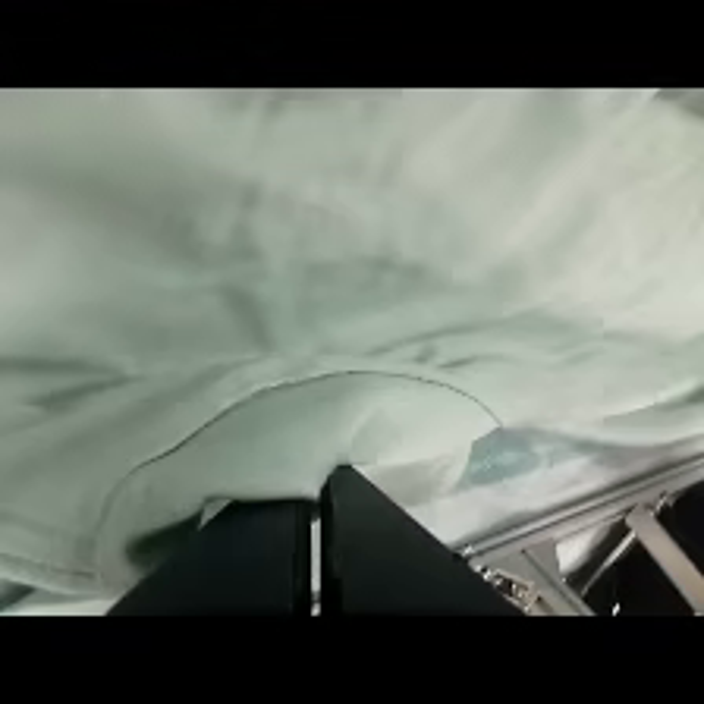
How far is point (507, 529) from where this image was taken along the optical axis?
50.7 cm

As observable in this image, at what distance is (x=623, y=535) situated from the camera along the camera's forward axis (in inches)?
25.87

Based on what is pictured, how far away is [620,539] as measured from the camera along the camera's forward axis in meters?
0.658

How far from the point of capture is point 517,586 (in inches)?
20.63

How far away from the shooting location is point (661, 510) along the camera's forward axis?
0.647 meters

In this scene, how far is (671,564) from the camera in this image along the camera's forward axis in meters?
0.624
